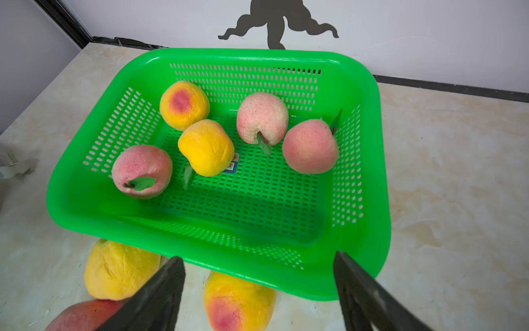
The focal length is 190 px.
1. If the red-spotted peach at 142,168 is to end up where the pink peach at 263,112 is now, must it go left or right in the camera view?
right
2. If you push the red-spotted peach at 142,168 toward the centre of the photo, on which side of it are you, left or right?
left
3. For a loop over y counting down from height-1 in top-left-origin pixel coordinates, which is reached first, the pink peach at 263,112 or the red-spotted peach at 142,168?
the red-spotted peach
